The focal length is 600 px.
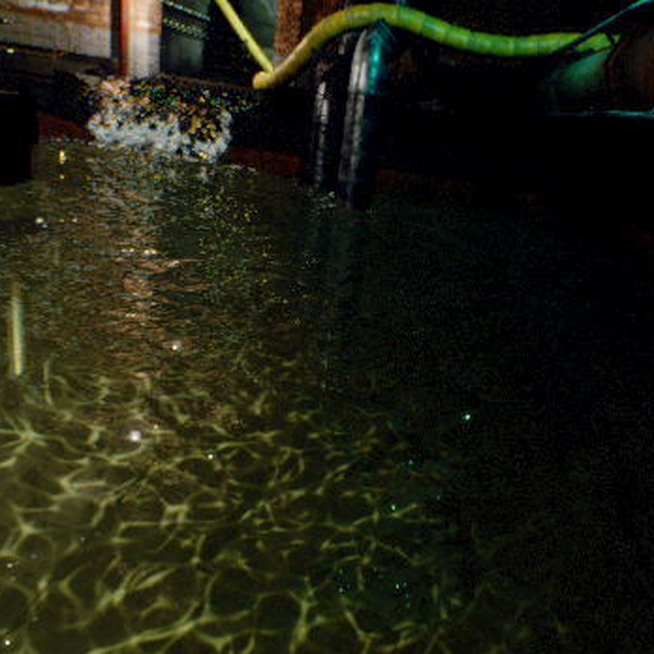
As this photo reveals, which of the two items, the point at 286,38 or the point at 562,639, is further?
the point at 286,38

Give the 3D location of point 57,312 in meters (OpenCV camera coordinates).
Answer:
(-5.94, -0.36, 14.53)

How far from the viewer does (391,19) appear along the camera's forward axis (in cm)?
1108

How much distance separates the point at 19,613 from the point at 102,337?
24.6 feet

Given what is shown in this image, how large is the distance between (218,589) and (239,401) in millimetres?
4804

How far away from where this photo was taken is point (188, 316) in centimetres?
1458

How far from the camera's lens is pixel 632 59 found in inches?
222

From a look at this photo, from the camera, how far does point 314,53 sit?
11.6m

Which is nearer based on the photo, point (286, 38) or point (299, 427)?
point (299, 427)

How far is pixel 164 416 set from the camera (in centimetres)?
1109

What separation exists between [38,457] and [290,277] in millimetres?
5972

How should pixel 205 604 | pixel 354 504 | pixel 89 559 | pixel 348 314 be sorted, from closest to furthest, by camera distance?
pixel 205 604, pixel 89 559, pixel 354 504, pixel 348 314

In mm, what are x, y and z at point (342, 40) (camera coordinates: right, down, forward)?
(413, -6566, 13510)

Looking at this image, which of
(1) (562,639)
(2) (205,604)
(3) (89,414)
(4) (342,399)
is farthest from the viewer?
(4) (342,399)

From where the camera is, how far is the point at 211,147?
13812 millimetres

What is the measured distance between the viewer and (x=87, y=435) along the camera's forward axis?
10089 mm

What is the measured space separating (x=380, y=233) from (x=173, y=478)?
6942 millimetres

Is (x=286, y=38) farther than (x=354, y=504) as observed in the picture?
Yes

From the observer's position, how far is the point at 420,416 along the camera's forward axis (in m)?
12.1

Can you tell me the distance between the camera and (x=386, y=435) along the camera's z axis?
11631 mm

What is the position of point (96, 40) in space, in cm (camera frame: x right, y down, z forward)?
(-568, -725, 1575)

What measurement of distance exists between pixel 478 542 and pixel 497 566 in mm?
508

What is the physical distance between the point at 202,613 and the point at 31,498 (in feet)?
9.55
